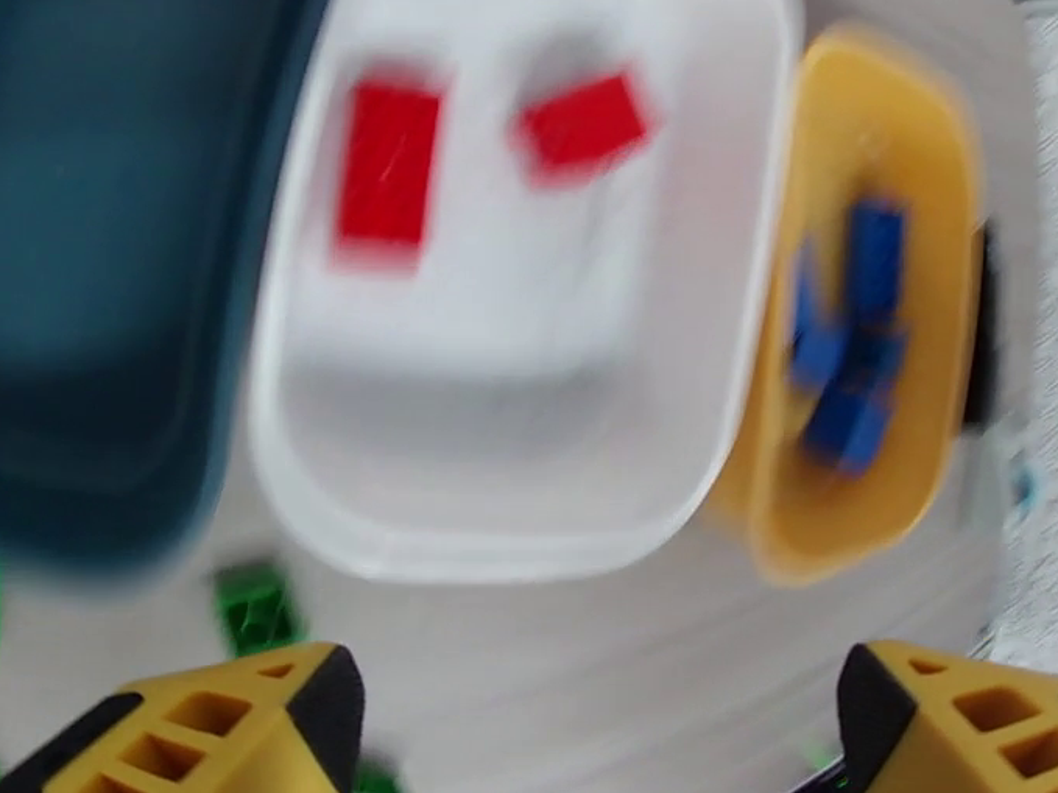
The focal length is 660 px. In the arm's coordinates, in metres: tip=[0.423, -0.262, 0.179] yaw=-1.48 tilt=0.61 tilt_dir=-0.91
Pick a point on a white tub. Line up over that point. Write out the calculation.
White tub: at (530, 542)
Going straight down, the gripper lands at: (357, 454)
Offset right in the picture ≈ 0.043 m
Offset up in the picture ≈ -0.022 m
Picture right, in the arm's axes = (cos(yaw), sin(yaw)) = (cos(-1.48), sin(-1.48)) = (0.091, -0.996)
Picture up, in the arm's axes = (-sin(yaw), cos(yaw)) = (0.996, 0.091)
Move = offset right * picture right + offset up * picture up = 0.043 * (0.091, -0.996) + (-0.022) * (0.996, 0.091) = (-0.018, -0.045) m
Goal = tip + move = (0.423, -0.262) + (-0.018, -0.045) = (0.405, -0.307) m
Distance to move = sqrt((-0.018)^2 + (-0.045)^2) = 0.048 m
Lined up already (within 0.02 m)? 0.048 >= 0.02, so no
